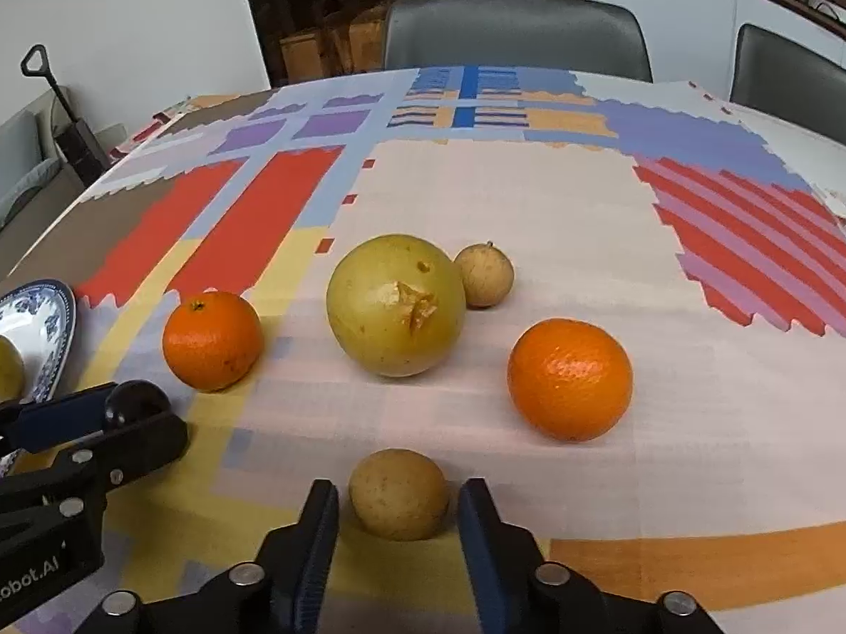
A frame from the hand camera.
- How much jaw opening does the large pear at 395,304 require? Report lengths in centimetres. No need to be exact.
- 5 centimetres
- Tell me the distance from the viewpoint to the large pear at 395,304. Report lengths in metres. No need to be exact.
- 0.13 metres
